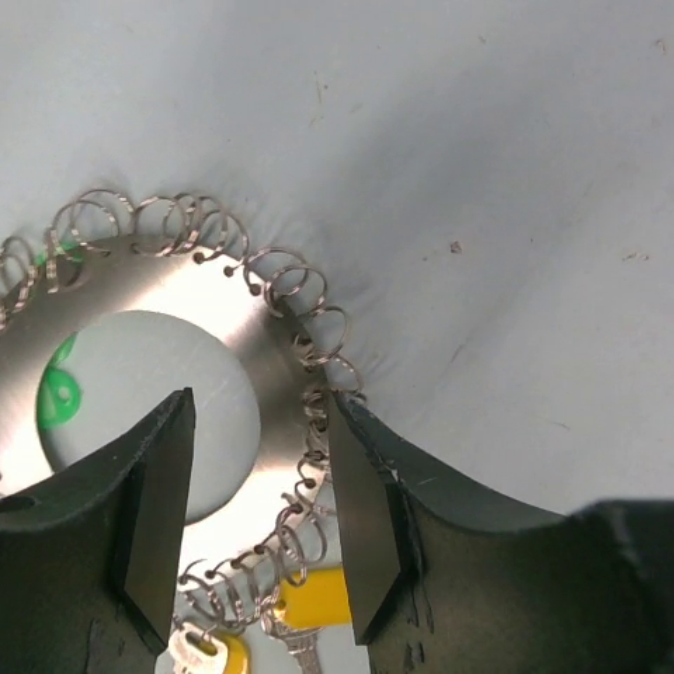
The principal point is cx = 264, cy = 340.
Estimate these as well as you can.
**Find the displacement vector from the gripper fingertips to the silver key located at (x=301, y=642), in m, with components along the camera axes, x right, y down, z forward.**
(0.016, 0.103, 0.066)

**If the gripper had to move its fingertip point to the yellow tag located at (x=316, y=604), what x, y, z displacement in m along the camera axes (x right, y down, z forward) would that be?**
(0.021, 0.084, 0.059)

